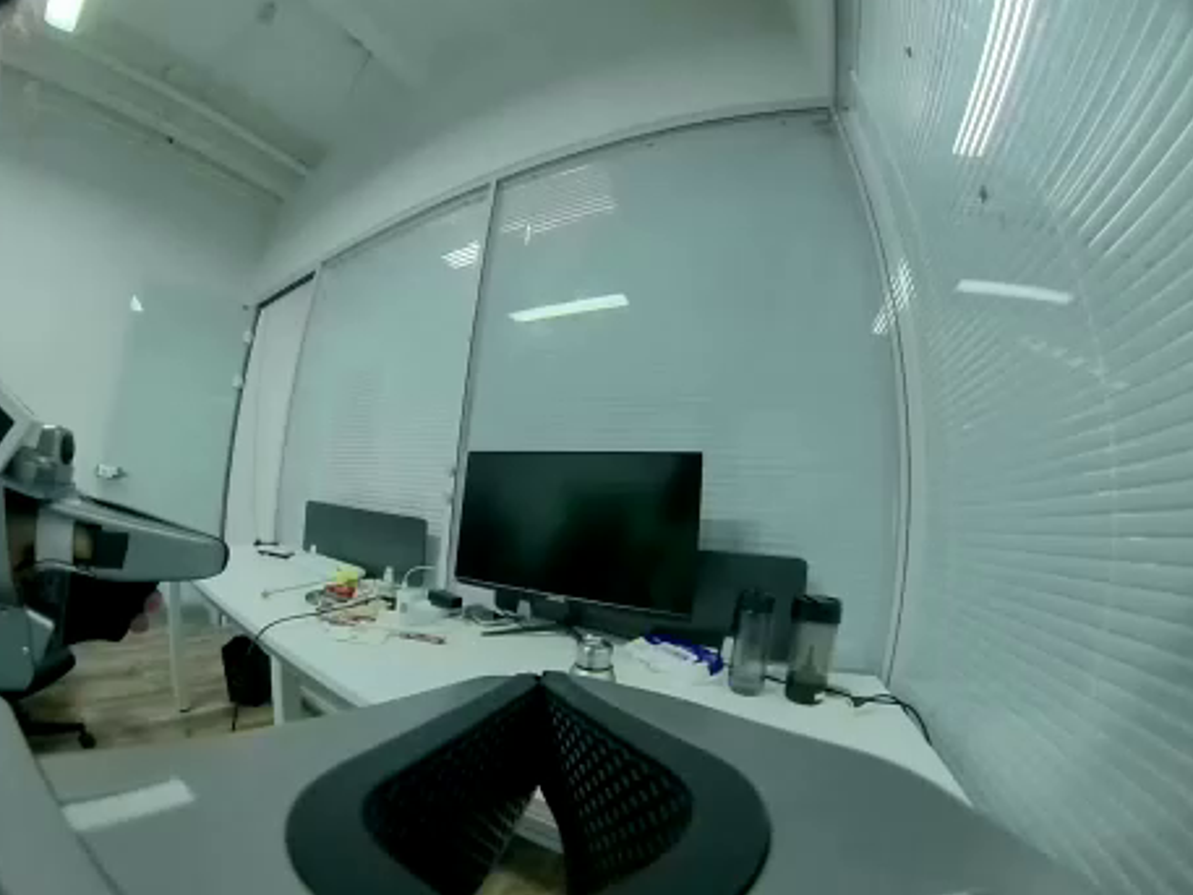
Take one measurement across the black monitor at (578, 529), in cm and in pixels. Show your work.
Physical size ≈ 34.2 cm
Opposite edges: (572, 598), (586, 452)
Apparent size = √((586 − 572)² + (598 − 452)²) = 147 px
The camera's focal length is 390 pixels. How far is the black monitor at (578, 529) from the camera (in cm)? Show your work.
Depth = focal length × physical size / apparent size = 390 × 34.2 / 147 = 90.7 cm
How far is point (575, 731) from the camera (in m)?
0.090
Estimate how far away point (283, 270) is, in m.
2.154
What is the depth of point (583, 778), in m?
0.084
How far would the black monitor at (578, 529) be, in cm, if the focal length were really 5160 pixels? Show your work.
Depth = focal length × physical size / apparent size = 5160 × 34.2 / 147 = 1200.5 cm
